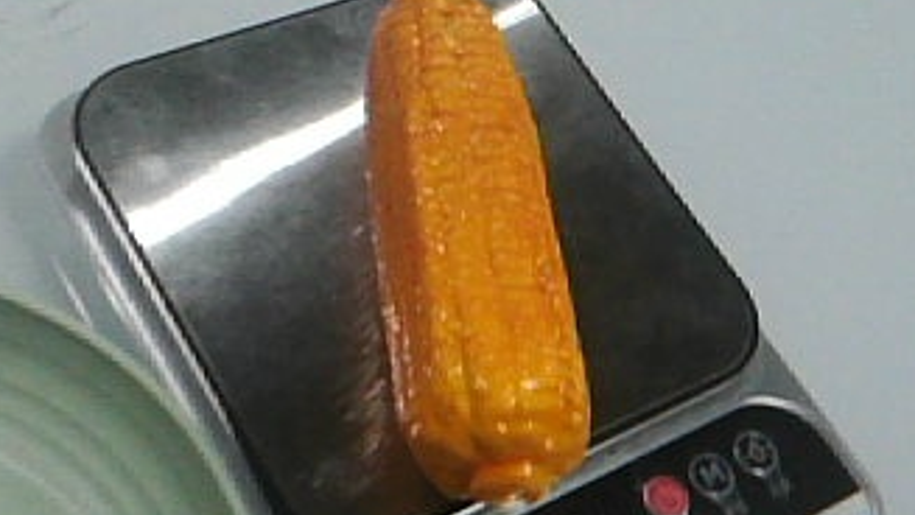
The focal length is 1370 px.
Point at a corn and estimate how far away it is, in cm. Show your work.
Position in the image: (477, 298)
Endpoints: (378, 256), (555, 228)
Apparent span = sqrt((555 - 378)^2 + (256 - 228)^2) = 179 px
Real span ≈ 4.0 cm
Depth = focal length * real span / apparent span = 1370 * 4.0 / 179 = 30.6 cm
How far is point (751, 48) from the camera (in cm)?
44.8
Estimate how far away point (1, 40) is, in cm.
38.9
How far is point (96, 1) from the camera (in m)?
0.403
